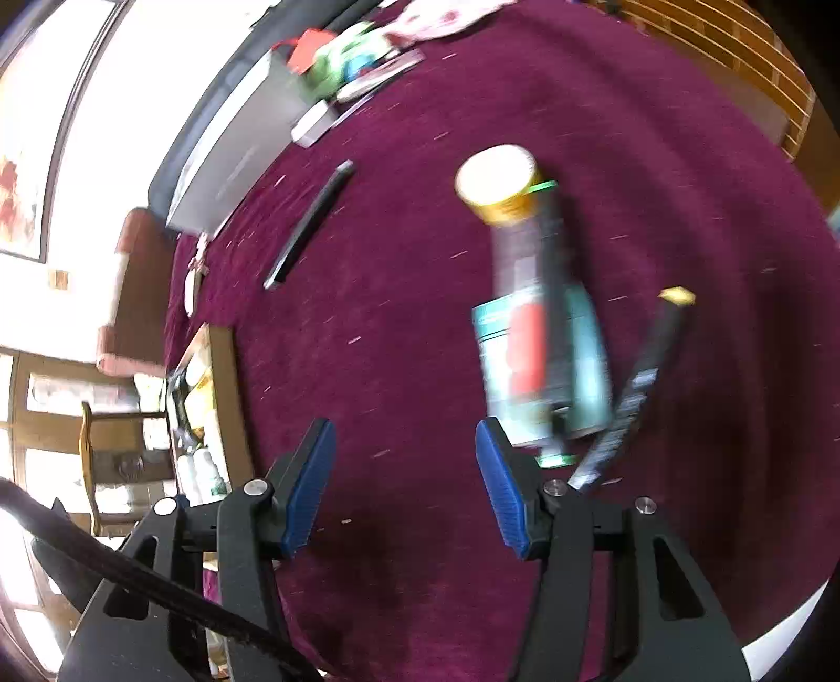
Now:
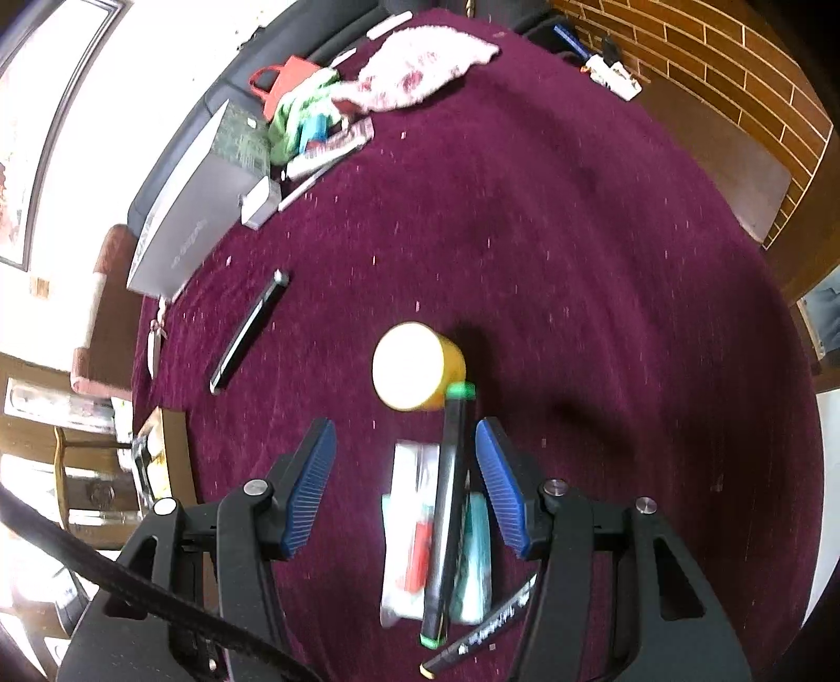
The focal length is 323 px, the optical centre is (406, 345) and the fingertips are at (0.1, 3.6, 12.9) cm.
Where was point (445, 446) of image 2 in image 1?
[544, 235]
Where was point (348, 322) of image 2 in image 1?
[422, 185]
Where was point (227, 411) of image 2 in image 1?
[285, 303]
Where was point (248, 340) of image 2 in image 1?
[311, 228]
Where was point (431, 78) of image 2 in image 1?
[469, 14]
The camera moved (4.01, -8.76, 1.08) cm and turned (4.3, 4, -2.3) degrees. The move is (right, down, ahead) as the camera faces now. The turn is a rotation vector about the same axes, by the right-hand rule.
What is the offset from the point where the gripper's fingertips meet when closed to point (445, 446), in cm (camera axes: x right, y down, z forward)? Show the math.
Same point in image 1: (544, 235)
Lens distortion: too large to triangulate
Estimated depth ≈ 13.6 cm
Right of the camera ≈ 1.7 cm
Down from the camera ≈ 4.5 cm
From the fingertips = (right, down, depth) - fingertips = (1.7, 4.5, 13.6) - (0.1, 3.6, 12.9) = (1.6, 0.9, 0.7) cm
Between the fingers? yes
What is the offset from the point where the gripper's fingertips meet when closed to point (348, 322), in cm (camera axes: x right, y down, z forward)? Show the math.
Same point in image 1: (422, 185)
Lens distortion: too large to triangulate
Estimated depth ≈ 21.6 cm
Right of the camera = (x - centre x) × depth / focal length = (348 - 406) × 21.6 / 323 = -3.9 cm
Down from the camera = (y - centre y) × depth / focal length = (322 - 345) × 21.6 / 323 = -1.5 cm
From the fingertips = (right, down, depth) - fingertips = (-3.9, -1.5, 21.6) - (0.1, 3.6, 12.9) = (-4.0, -5.1, 8.7) cm
Between the fingers? no
